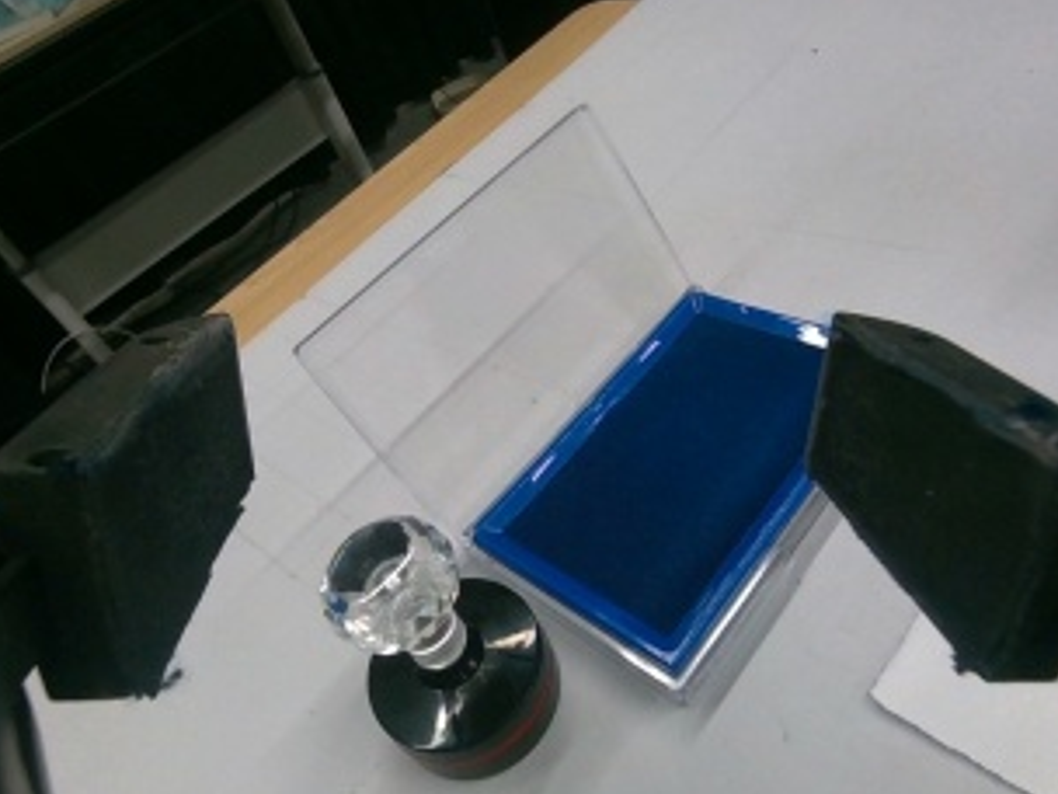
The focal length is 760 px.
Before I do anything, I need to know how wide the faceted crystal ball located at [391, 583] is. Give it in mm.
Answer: 32 mm
